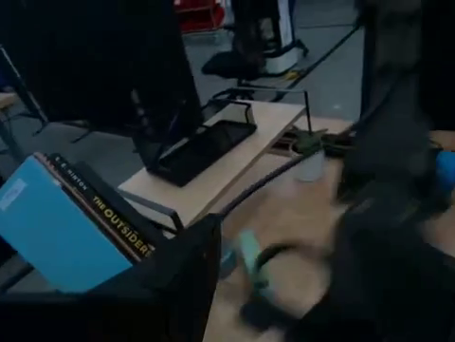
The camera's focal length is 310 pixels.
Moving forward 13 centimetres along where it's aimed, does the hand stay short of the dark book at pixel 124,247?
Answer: Yes.
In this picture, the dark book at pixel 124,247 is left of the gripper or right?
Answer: Left.
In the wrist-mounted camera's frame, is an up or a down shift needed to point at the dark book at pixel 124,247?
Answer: Down.
